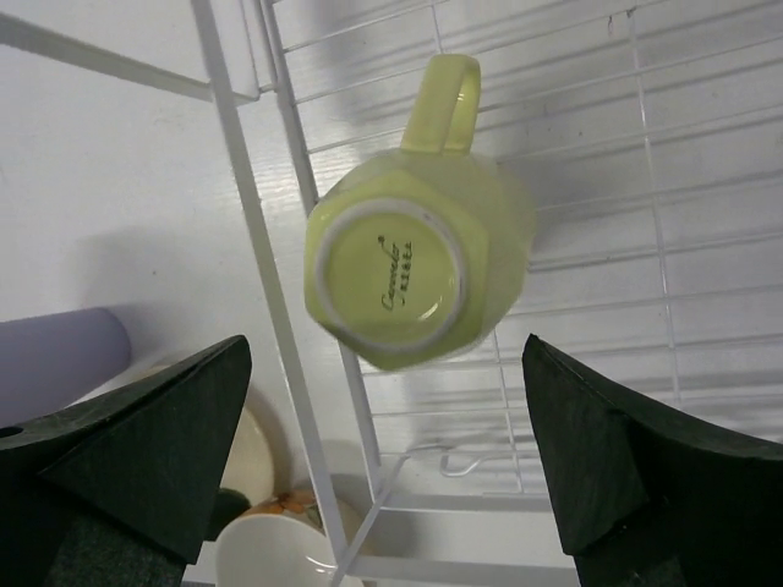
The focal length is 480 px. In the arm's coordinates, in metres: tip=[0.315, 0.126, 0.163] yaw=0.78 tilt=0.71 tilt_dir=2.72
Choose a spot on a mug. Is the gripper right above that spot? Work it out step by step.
Mug: pixel (420, 239)
Going straight down, the gripper lands at: (471, 266)
Error right in the picture ≈ 0.018 m (measured parallel to the ground, though from here the point appears left of the landing spot)
Error up in the picture ≈ 0.038 m
Picture right, in the arm's axes = (cos(yaw), sin(yaw)) = (cos(0.78), sin(0.78)) = (0.711, 0.703)
Picture up, in the arm's axes = (-sin(yaw), cos(yaw)) = (-0.703, 0.711)
Move = error right × picture right + error up × picture up = 0.018 × (0.711, 0.703) + 0.038 × (-0.703, 0.711) = (-0.014, 0.040) m
Target = tip + move = (0.315, 0.126) + (-0.014, 0.040) = (0.301, 0.166) m
Length of the move = √((-0.014)² + 0.040²) = 0.042 m
Lined up (within 0.02 m)? 0.042 ≥ 0.02, so no
